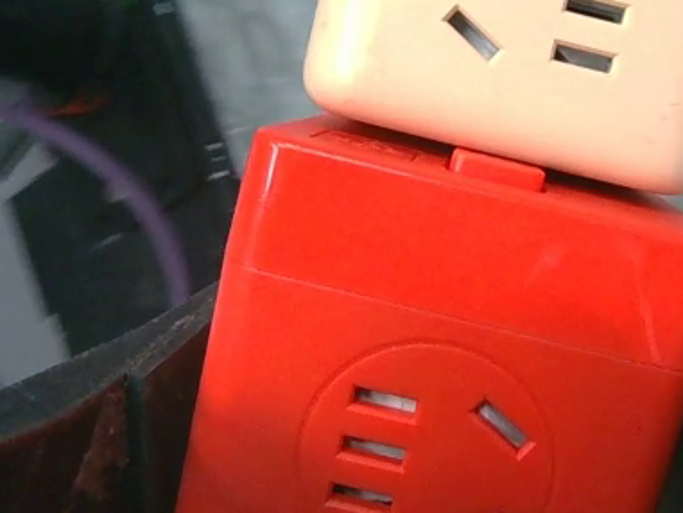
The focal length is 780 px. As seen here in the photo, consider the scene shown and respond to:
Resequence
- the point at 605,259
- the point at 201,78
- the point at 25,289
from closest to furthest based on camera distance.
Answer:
the point at 605,259 → the point at 201,78 → the point at 25,289

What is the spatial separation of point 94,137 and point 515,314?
338 mm

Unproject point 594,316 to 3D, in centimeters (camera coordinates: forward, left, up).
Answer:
(9.2, -3.1, -0.7)

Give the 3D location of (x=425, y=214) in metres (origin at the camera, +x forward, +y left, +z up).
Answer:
(0.092, -0.010, 0.005)

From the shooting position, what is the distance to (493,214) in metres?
0.091

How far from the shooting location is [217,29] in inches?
14.39

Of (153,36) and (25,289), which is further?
(25,289)

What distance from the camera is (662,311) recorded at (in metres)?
0.090

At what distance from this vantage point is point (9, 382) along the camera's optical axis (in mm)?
432

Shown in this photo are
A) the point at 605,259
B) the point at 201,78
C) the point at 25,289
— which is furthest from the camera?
the point at 25,289

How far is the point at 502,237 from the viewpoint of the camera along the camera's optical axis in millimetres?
92

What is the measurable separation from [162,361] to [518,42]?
60 mm

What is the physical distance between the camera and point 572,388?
93mm

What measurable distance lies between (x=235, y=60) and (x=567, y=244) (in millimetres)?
294

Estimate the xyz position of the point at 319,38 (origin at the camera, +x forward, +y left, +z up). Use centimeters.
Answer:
(10.2, 0.3, 2.9)

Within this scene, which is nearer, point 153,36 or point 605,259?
point 605,259

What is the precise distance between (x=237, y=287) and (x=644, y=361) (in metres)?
0.050

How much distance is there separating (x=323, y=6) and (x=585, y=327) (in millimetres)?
53

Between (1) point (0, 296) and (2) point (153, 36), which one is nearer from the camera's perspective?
(2) point (153, 36)

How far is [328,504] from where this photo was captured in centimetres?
10.2

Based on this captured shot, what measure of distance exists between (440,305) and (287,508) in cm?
3.2

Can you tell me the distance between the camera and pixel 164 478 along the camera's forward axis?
0.104 meters

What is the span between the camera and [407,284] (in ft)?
0.309
